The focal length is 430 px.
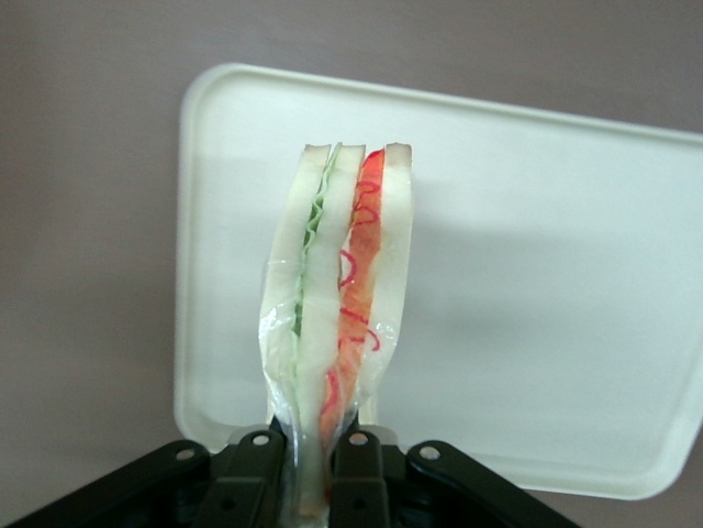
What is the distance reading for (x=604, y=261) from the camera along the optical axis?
28.5 centimetres

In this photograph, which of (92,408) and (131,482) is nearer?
(131,482)

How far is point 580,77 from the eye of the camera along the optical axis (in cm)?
25.5

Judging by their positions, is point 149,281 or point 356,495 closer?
point 356,495

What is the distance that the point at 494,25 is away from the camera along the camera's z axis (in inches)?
9.72

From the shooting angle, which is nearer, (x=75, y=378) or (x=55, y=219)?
(x=55, y=219)

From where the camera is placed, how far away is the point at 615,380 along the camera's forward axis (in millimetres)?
310

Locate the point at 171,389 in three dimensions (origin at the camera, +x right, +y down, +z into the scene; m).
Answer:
(-0.135, 0.089, 0.313)

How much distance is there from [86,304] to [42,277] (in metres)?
0.033

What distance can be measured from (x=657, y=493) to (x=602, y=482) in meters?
0.045

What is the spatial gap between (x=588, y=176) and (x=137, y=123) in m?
0.285

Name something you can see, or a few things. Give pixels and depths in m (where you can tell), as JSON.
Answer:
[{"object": "clear-wrapped sandwich", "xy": [336, 308]}, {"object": "tray", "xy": [526, 276], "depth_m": 0.288}]

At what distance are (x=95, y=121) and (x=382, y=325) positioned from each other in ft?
0.794

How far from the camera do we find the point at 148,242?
0.282 m

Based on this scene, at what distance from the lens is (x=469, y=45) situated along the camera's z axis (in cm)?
25.0

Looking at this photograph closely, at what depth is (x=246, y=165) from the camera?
0.267 meters

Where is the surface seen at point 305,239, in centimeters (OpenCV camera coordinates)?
(-1.5, -0.9, 12.8)

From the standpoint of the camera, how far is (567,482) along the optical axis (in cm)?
33.6
